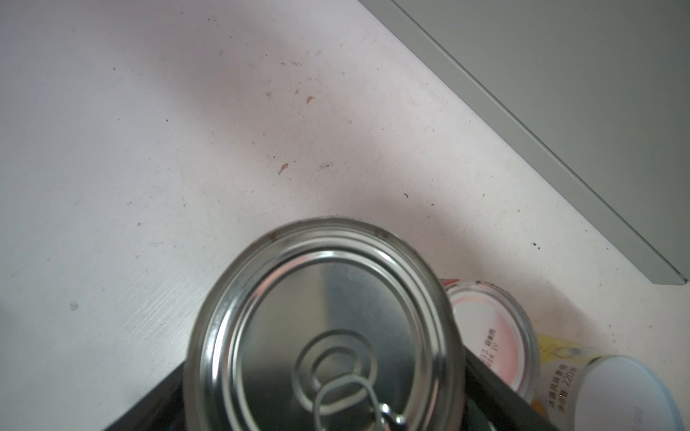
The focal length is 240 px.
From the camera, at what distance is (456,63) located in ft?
0.714

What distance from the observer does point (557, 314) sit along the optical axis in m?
0.207

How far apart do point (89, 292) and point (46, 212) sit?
0.204 ft

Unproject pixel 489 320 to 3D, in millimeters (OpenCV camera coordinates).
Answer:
(80, 50, 122)

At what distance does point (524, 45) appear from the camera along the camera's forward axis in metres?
0.174

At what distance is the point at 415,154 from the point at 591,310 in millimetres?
200

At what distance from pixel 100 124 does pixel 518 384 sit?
1.017 feet

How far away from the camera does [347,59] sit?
22.5 cm

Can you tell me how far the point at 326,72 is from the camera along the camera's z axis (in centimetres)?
21.9

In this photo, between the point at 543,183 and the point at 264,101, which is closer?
the point at 264,101

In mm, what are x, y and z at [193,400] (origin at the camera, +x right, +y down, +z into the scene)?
(-38, 48, 66)

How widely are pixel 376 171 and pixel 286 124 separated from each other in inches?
3.36

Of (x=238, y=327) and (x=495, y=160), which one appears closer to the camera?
(x=238, y=327)

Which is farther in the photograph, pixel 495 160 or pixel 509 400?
pixel 495 160

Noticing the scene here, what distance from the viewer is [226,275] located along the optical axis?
77 millimetres

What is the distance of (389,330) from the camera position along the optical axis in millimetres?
80

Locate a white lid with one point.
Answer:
(627,392)

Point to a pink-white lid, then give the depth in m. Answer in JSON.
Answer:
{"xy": [489, 328], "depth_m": 0.121}

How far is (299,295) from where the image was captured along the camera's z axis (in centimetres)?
7.9
